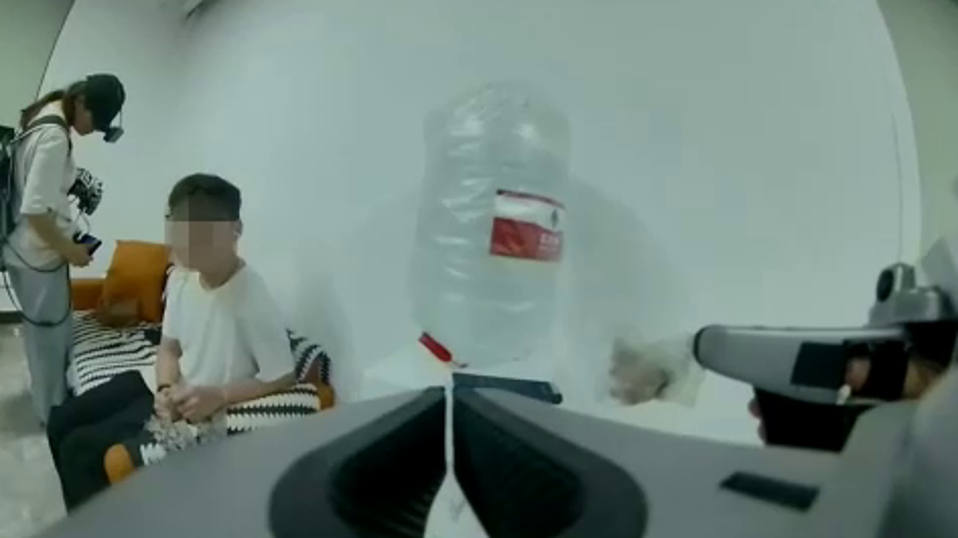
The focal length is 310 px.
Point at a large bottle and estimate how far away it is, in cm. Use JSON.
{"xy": [488, 248], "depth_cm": 44.6}
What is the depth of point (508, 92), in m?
0.448
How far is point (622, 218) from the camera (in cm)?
62.2
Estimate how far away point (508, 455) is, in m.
0.067
